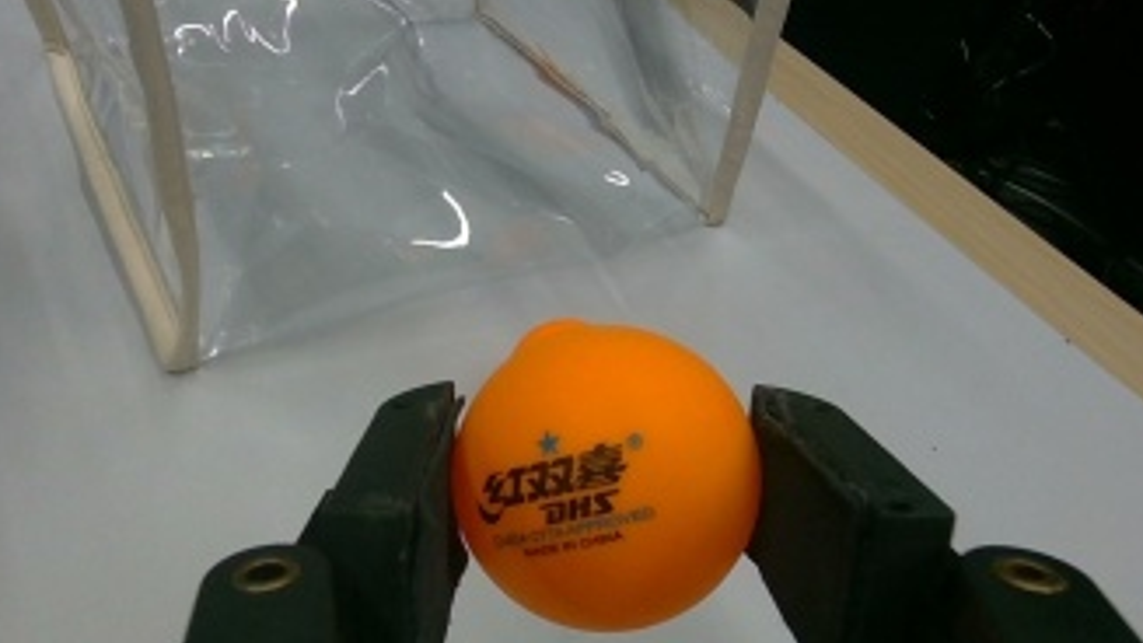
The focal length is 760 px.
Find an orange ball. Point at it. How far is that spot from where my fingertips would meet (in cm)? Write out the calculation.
Where the fingertips would meet: pixel (600, 445), depth ≈ 11.2 cm
Orange ball: pixel (606, 449), depth ≈ 7.1 cm
Ahead = object depth - fingertip depth = 7.1 - 11.2 = -4.1 cm
Right of the fingertips ≈ -0.3 cm
Down from the fingertips ≈ -0.2 cm
Straight-line distance = √(ahead² + right² + down²) = √((-4.1)² + (-0.3)² + (-0.2)²) = 4.1 cm
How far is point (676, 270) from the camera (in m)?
0.322
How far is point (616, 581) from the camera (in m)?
0.073
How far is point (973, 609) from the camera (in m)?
0.061
